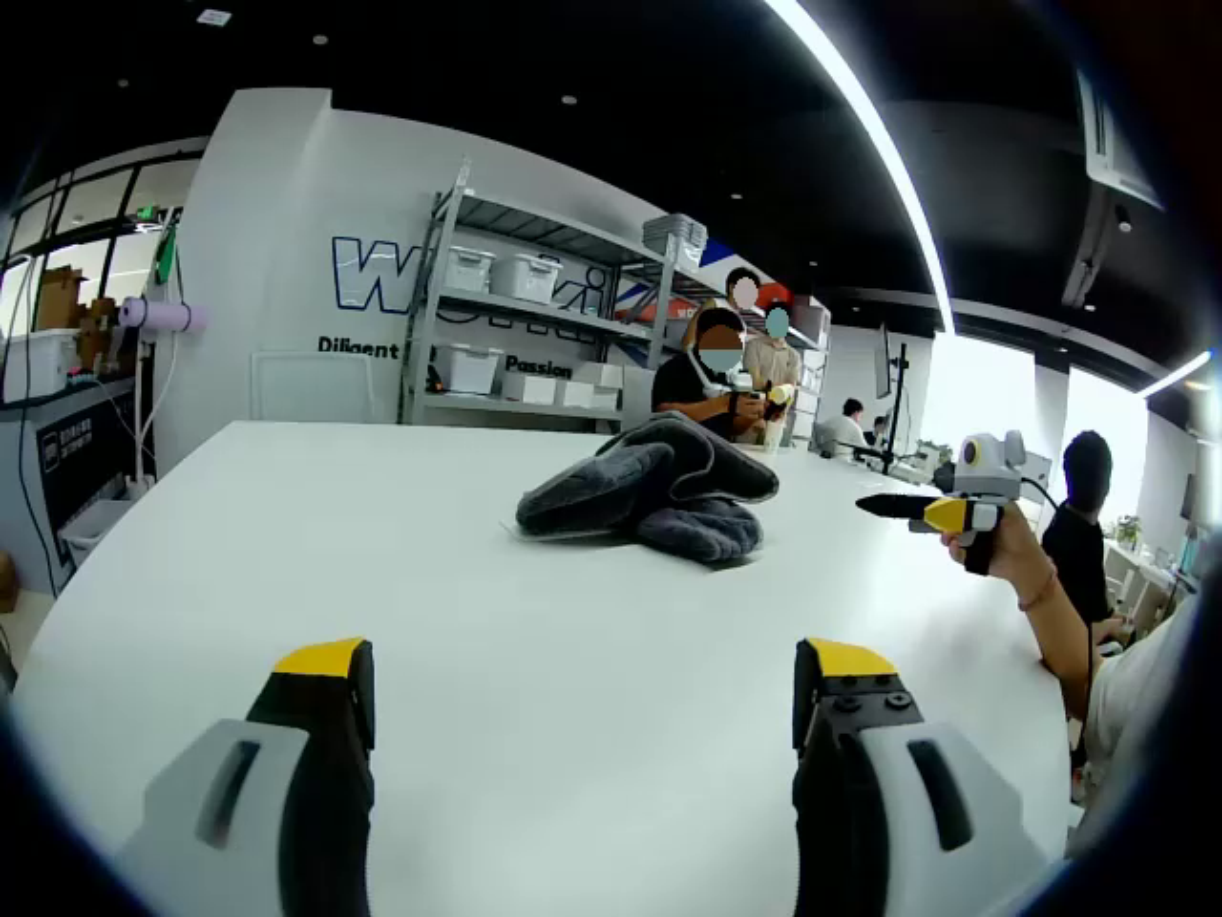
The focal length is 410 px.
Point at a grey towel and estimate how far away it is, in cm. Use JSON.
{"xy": [669, 478], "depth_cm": 46.2}
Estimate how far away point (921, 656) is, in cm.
24.4
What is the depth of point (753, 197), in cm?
318.4
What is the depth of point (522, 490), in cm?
56.7
